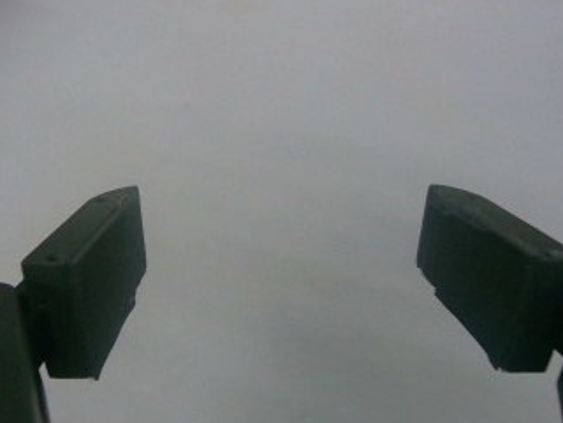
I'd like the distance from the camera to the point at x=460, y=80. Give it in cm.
22.5 centimeters.
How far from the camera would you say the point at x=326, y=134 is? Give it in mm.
201 millimeters.
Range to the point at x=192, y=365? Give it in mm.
142 millimeters.
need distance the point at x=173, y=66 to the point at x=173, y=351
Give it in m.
0.164 meters.
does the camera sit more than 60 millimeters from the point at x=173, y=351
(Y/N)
Y.
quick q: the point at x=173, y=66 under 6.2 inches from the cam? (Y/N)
N.
